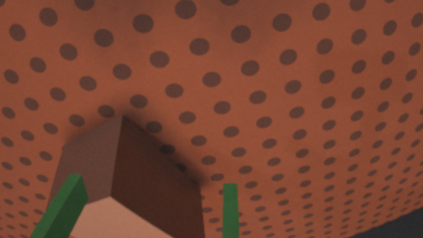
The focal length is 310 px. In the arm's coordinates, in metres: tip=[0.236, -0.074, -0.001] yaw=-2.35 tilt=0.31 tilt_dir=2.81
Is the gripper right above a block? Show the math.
Block: pixel (133, 198)
Where the gripper would land: (156, 78)
Gap right in the image ≈ -0.018 m
Gap up in the image ≈ -0.040 m
Image right, in the arm's axes = (cos(yaw), sin(yaw)) = (cos(-2.35), sin(-2.35)) = (-0.703, -0.711)
Image up, in the arm's axes = (-sin(yaw), cos(yaw)) = (0.711, -0.703)
Move = gap right * image right + gap up * image up = -0.018 * (-0.703, -0.711) + (-0.040) * (0.711, -0.703) = (-0.016, 0.041) m
New position = tip + move = (0.236, -0.074) + (-0.016, 0.041) = (0.220, -0.033) m
Length of the move = sqrt((-0.016)^2 + 0.041^2) = 0.044 m
Lined up (within 0.02 m)? 0.044 >= 0.02, so no
